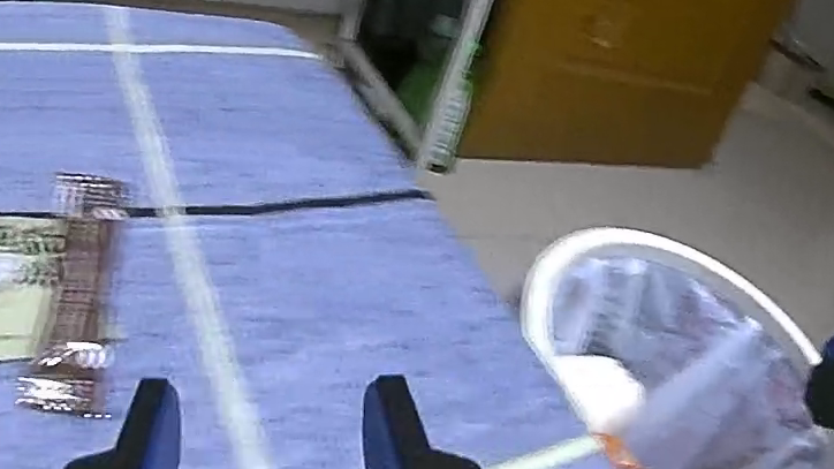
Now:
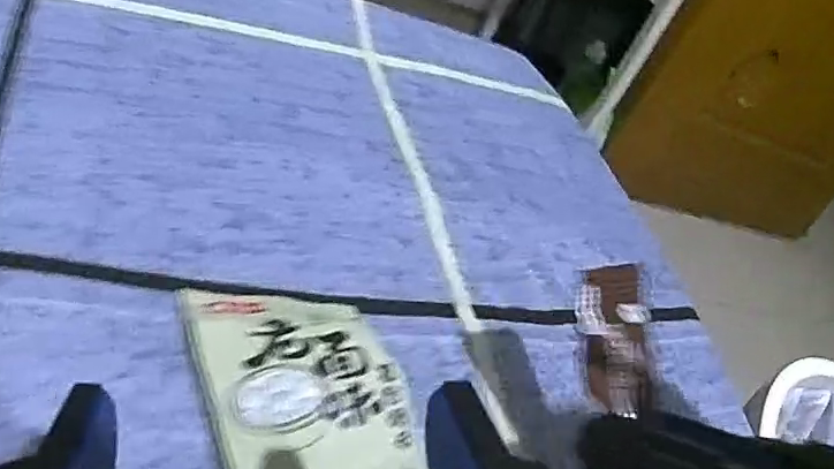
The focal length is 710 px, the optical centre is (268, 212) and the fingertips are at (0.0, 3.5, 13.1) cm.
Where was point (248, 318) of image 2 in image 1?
out of view
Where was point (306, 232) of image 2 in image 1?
[43, 174]
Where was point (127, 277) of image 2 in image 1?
out of view
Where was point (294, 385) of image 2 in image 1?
out of view
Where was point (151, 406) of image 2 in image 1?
out of view
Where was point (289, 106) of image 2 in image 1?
[43, 93]
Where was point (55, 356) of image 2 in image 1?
out of view
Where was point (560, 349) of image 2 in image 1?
[254, 232]
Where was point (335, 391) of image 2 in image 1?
[28, 264]
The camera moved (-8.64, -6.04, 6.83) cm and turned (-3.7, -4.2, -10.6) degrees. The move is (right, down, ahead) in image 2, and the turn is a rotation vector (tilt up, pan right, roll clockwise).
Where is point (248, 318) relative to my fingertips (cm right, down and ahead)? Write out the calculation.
Same point in image 1: out of view, so can't triangulate
Estimated depth ≈ 19.8 cm
Right of the camera = (x - centre x) × depth / focal length = (248 - 268) × 19.8 / 710 = -0.6 cm
Down from the camera = (y - centre y) × depth / focal length = (318 - 212) × 19.8 / 710 = 3.0 cm
Offset = (right, down, depth) - fingertips = (-0.6, 3.0, 19.8) - (0.0, 3.5, 13.1) = (-0.6, -0.5, 6.7) cm
Would closing now pinch that exact spot? no
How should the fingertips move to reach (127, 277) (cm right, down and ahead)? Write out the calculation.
Same point in image 1: out of view, so can't triangulate
Estimated depth ≈ 20.5 cm
Right of the camera = (x - centre x) × depth / focal length = (127 - 268) × 20.5 / 710 = -4.1 cm
Down from the camera = (y - centre y) × depth / focal length = (277 - 212) × 20.5 / 710 = 1.9 cm
Offset = (right, down, depth) - fingertips = (-4.1, 1.9, 20.5) - (0.0, 3.5, 13.1) = (-4.1, -1.6, 7.4) cm
Would closing now pinch that exact spot? no
